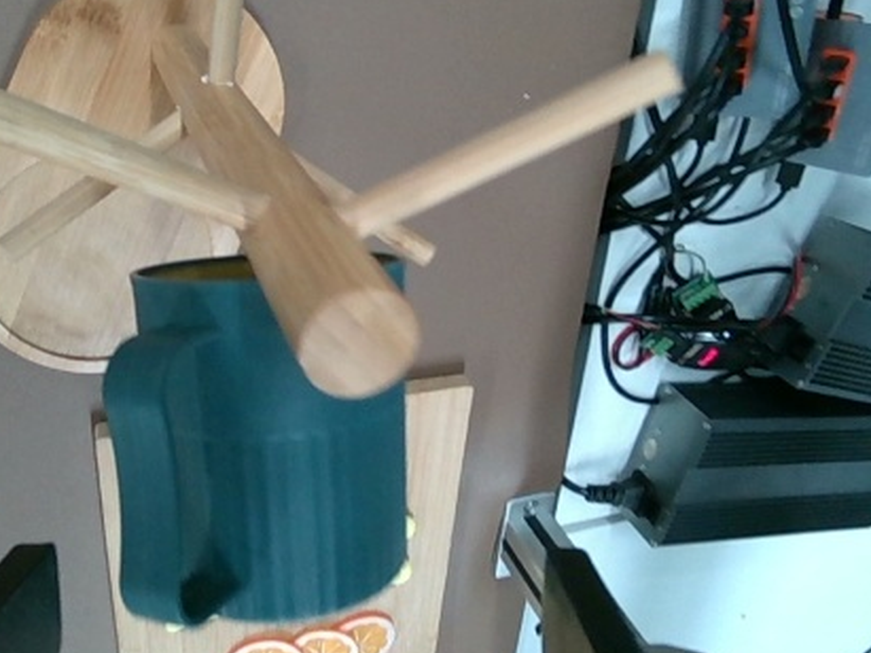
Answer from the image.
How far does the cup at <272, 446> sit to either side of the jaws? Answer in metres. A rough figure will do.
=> left 0.01 metres
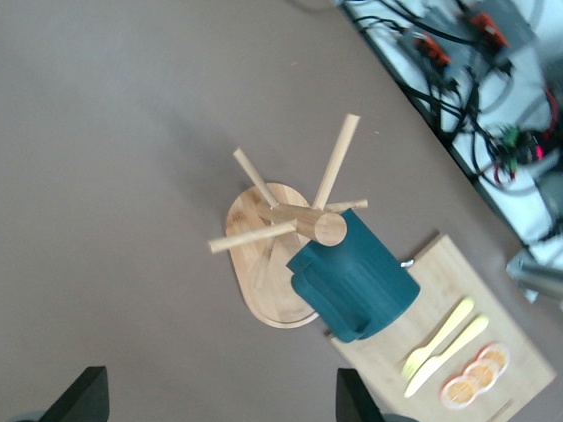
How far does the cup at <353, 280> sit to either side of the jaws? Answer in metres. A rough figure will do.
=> right 0.10 metres
